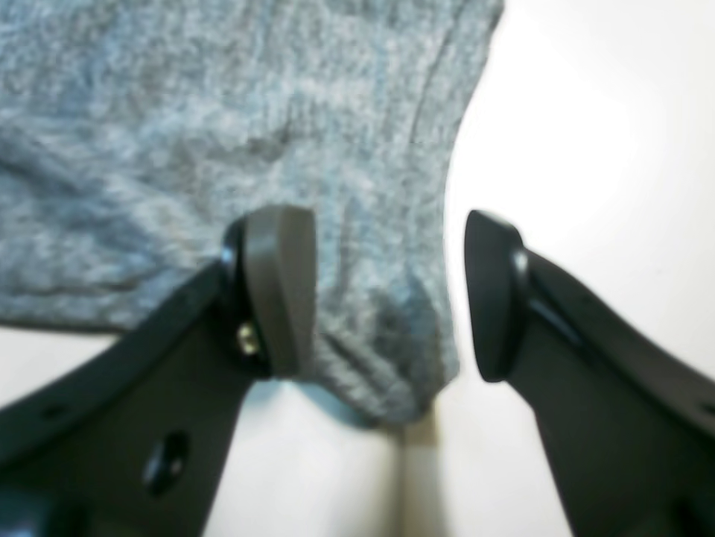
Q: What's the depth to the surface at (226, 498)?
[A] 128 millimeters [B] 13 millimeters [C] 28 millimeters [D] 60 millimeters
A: [A] 128 millimeters
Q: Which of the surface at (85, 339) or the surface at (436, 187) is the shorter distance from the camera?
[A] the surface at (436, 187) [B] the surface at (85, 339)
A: [B] the surface at (85, 339)
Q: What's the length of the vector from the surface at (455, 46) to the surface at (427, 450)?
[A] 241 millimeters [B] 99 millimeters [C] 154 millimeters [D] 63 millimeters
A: [C] 154 millimeters
